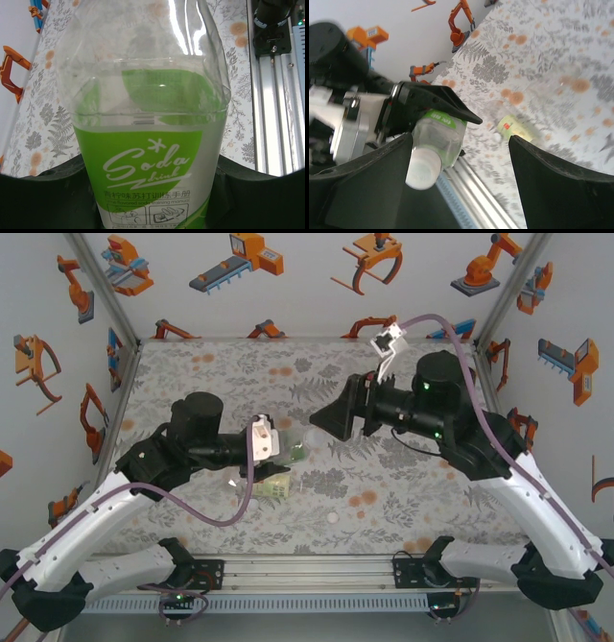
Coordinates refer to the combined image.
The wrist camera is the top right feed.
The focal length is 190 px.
Say how far the tool tip is from the white cap at (422, 172). (Unit: cm) Tell me briefly.
=> Approximately 4.5 centimetres.
